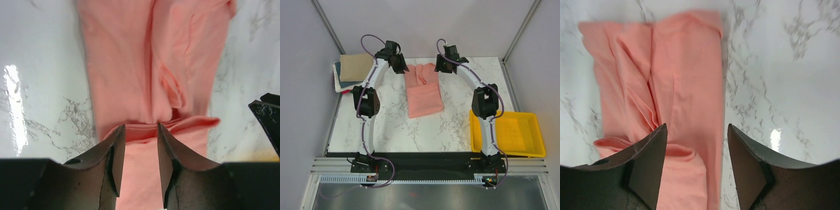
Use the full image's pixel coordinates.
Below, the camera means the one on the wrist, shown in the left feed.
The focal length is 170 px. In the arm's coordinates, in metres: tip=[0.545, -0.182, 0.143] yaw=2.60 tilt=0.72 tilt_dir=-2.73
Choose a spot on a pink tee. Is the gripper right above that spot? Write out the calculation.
Pink tee: pixel (131, 65)
Where the gripper would land: (105, 96)
Offset right in the image ≈ 0.040 m
Offset up in the image ≈ 0.043 m
Image right, in the arm's axes = (cos(yaw), sin(yaw)) = (cos(2.60), sin(2.60)) = (-0.857, 0.516)
Image up, in the arm's axes = (-sin(yaw), cos(yaw)) = (-0.516, -0.857)
Move = offset right · image right + offset up · image up = 0.040 · (-0.857, 0.516) + 0.043 · (-0.516, -0.857) = (-0.056, -0.016) m
Target = tip + move = (0.545, -0.182) + (-0.056, -0.016) = (0.489, -0.198) m
Distance to move = √((-0.056)² + (-0.016)²) = 0.058 m
Lined up (within 0.02 m)? 0.058 ≥ 0.02, so no
